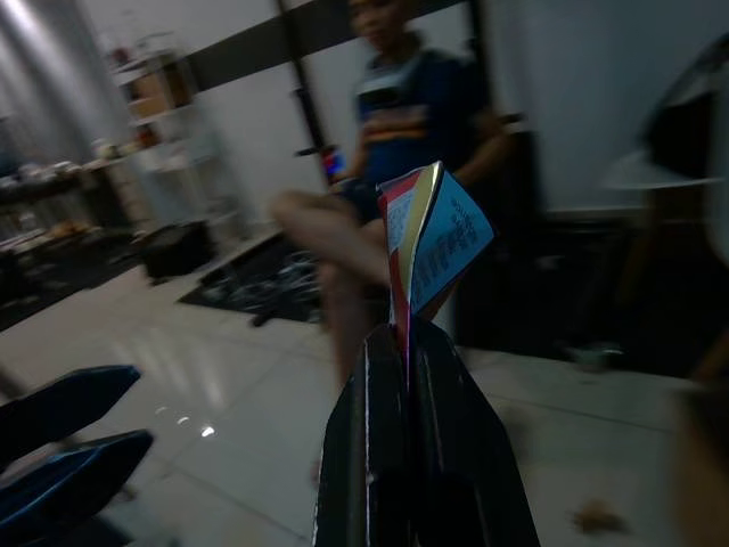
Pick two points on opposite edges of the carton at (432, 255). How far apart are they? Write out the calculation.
Actual size ≈ 2.5 cm
Endpoints: (389, 259), (482, 251)
Apparent size = √((482 − 389)² + (259 − 251)²) = 93 px
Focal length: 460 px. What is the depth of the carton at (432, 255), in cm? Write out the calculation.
Distance from the camera = focal length × actual size / apparent size = 460 × 2.5 / 93 = 12.4 cm
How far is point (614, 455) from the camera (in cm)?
98.6
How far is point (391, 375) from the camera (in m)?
0.081
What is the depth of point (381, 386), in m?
0.079
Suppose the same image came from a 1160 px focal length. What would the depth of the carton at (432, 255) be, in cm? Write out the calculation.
Distance from the camera = focal length × actual size / apparent size = 1160 × 2.5 / 93 = 31.2 cm
